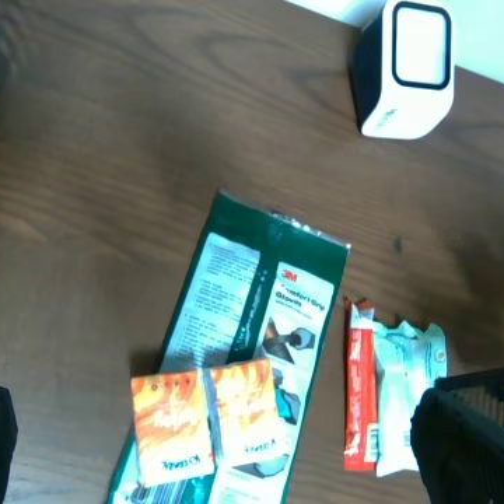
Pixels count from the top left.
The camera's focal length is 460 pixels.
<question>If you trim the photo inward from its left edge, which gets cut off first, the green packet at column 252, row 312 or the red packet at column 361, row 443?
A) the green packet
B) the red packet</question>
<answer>A</answer>
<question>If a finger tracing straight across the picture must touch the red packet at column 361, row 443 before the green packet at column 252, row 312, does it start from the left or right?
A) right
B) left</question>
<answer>A</answer>
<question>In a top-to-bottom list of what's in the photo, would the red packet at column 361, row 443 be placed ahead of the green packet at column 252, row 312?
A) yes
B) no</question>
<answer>B</answer>
